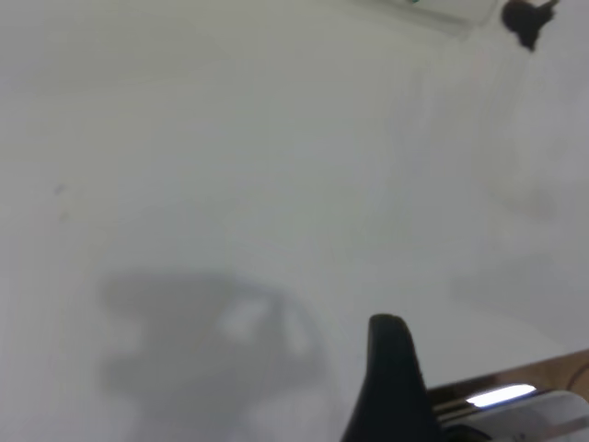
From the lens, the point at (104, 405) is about 42.3 cm away.
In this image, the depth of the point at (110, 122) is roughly 44.4 cm.
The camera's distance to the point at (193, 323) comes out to 43.7 cm.
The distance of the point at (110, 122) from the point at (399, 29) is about 25.0 cm.
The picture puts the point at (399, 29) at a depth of 47.9 cm.
